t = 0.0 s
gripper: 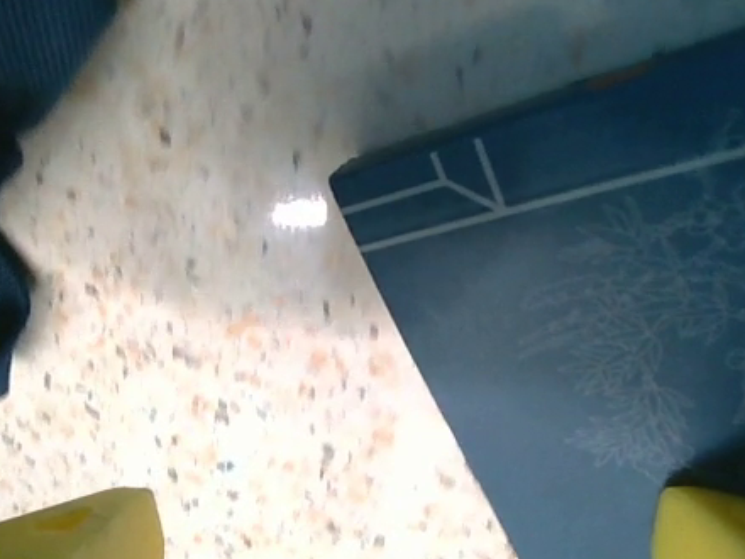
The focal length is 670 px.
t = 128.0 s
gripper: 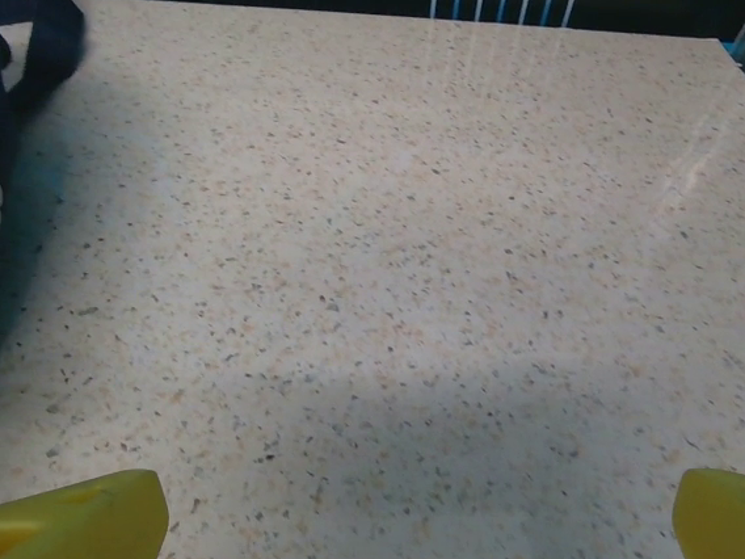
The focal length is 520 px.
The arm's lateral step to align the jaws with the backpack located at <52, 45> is 0.219 meters left.
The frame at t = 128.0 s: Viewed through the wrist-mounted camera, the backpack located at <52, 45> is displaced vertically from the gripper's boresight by 0.078 meters up.
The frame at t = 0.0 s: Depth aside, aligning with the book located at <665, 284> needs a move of 0.029 meters right and 0.038 meters up.
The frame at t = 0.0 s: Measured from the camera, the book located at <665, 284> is 0.075 meters away.
